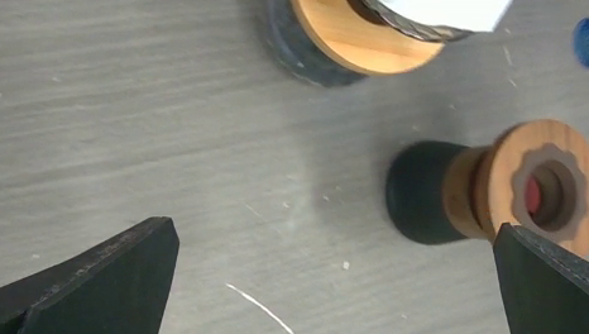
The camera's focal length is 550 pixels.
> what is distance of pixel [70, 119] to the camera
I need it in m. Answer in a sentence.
In this image, the depth of pixel [70, 119] is roughly 0.381 m.
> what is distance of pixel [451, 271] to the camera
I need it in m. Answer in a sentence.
In this image, the depth of pixel [451, 271] is roughly 0.480 m.
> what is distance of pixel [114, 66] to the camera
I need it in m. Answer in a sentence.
In this image, the depth of pixel [114, 66] is roughly 0.392 m.
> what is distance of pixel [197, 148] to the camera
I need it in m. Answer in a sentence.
In this image, the depth of pixel [197, 148] is roughly 0.409 m.
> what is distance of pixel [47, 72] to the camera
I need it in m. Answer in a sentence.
In this image, the depth of pixel [47, 72] is roughly 0.378 m.
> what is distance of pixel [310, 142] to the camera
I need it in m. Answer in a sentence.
In this image, the depth of pixel [310, 142] is roughly 0.439 m.
